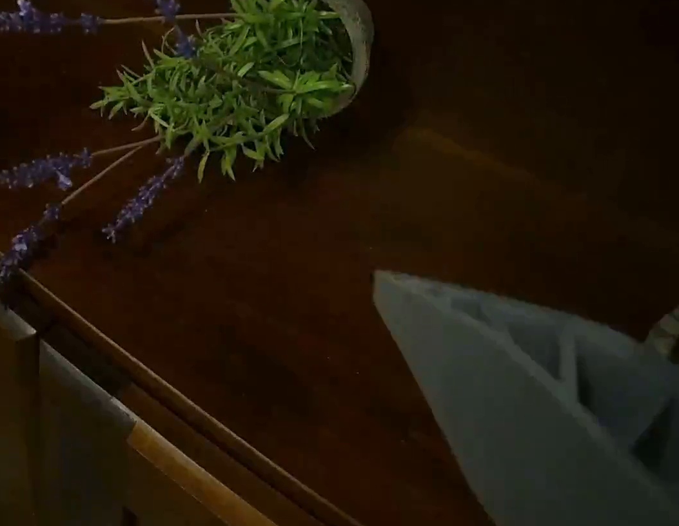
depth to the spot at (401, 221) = 375 millimetres
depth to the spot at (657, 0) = 355 millimetres
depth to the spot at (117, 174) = 346 millimetres
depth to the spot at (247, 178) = 373 millimetres
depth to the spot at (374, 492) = 250 millimetres
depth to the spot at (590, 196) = 435 millimetres
